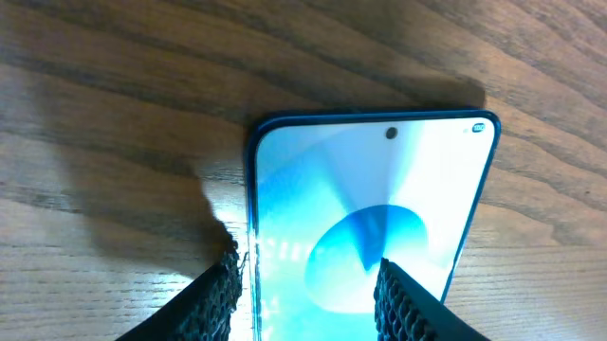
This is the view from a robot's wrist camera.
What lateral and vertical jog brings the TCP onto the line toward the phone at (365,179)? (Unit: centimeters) To line the gripper up with the phone, it should move 1.7cm to the right and 3.3cm up.
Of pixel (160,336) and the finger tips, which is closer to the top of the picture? The finger tips are nearer the top of the picture than pixel (160,336).
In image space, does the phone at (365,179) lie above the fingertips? Yes.
